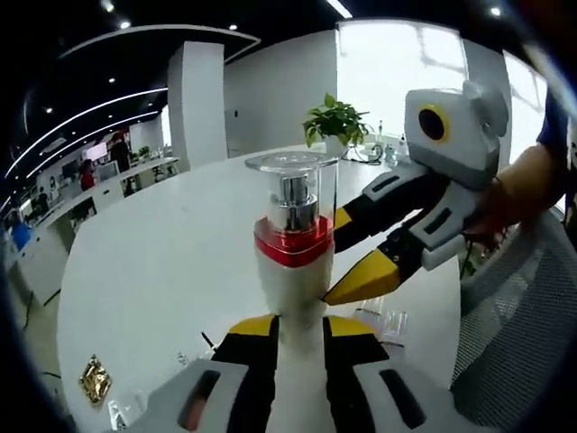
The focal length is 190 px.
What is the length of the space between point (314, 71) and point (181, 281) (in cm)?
283.3

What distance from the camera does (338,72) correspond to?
181.2 cm

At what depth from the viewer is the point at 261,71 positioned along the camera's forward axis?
7.495 feet

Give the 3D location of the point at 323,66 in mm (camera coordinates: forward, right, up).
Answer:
(1858, 346, 2172)

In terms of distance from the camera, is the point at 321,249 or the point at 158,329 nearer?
the point at 321,249

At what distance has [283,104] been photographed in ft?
7.93

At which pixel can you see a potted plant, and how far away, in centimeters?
(338, 120), 91.1 centimeters

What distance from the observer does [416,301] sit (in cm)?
19.3

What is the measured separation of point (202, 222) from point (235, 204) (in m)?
0.11

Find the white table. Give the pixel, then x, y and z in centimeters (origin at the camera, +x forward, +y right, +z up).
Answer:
(153, 262), at (26.8, -25.9, -6.1)

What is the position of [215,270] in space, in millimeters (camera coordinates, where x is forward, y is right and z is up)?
(259, -120, -62)

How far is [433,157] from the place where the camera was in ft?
0.35

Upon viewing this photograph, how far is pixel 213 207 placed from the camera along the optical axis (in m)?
0.46

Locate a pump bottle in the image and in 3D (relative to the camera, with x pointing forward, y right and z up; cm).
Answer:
[290,271], at (9.9, -0.4, -2.3)

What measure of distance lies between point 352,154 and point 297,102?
188.1 centimetres

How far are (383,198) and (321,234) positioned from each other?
0.07 m

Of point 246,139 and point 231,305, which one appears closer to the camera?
point 231,305

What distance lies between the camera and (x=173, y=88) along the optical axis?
5.825 feet

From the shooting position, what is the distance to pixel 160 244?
0.32 metres

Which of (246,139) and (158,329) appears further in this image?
(246,139)
